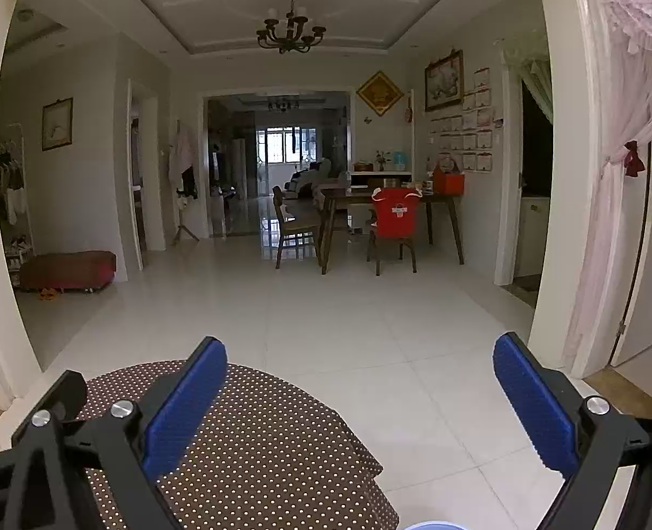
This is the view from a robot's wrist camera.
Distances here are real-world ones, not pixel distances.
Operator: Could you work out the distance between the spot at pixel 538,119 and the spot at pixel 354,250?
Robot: ~2.4 meters
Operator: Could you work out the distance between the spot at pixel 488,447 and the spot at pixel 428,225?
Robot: ~3.0 meters
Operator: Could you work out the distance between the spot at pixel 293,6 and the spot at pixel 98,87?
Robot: ~2.0 meters
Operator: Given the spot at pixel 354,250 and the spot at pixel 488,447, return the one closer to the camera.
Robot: The spot at pixel 488,447
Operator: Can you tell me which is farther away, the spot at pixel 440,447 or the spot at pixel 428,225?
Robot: The spot at pixel 428,225
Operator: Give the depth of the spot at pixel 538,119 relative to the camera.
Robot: ~2.0 meters
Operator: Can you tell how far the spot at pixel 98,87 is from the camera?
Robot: ~2.3 meters
